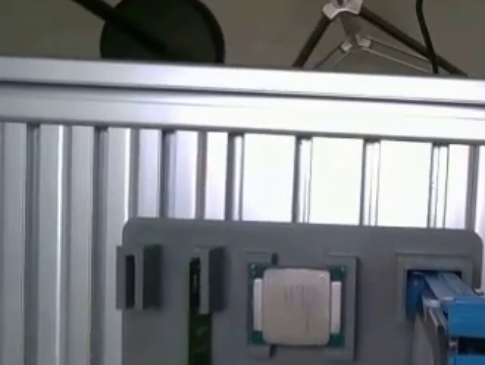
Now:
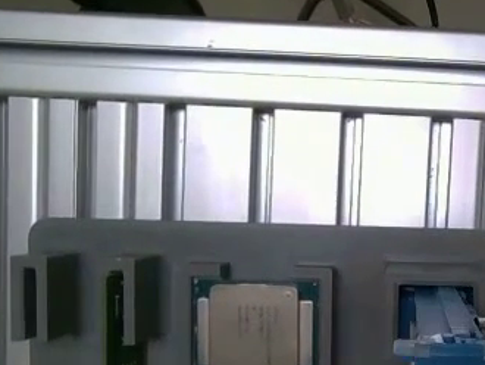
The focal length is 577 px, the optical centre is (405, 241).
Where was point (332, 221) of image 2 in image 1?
[356, 222]
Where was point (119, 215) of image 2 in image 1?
[192, 215]
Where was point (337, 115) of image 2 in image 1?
[360, 141]
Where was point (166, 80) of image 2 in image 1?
[229, 114]
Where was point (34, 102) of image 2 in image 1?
[127, 131]
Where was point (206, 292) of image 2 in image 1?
[260, 274]
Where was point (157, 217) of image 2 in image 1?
[221, 217]
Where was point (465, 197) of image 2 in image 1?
[458, 204]
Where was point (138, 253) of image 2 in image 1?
[208, 245]
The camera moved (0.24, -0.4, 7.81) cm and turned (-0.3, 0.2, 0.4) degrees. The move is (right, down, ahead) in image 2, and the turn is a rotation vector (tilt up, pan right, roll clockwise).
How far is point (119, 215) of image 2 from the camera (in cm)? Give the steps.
Same point in image 1: (192, 215)
Lens distortion: small
Without the rotation = (192, 215) rotated by (0.3, -0.2, -0.4) degrees = (189, 213)
Disparity in x = 189 − 119 = 70 px
Pixels from centre = 189 − 405 = -216 px
Depth = (focal length × move right − pixels from centre × move ahead) ÷ disparity = (577 × 0.24 − (-216) × 7.81) ÷ 70 = (138.48 − (-1686.96)) ÷ 70 = 1825.44 ÷ 70 = 26.1 cm
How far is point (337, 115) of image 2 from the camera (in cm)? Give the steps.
Same point in image 1: (360, 141)
Lens distortion: small
Without the rotation = (360, 141) rotated by (0.3, -0.2, -0.4) degrees = (357, 138)
Disparity in y = 138 − 115 = 23 px
Pixels from centre = 138 − 241 = -103 px
Depth = (focal length × move down − pixels from centre × move ahead) ÷ disparity = (577 × (-0.4) − (-103) × 7.81) ÷ 23 = (-230.8 − (-804.43)) ÷ 23 = 573.63 ÷ 23 = 24.9 cm
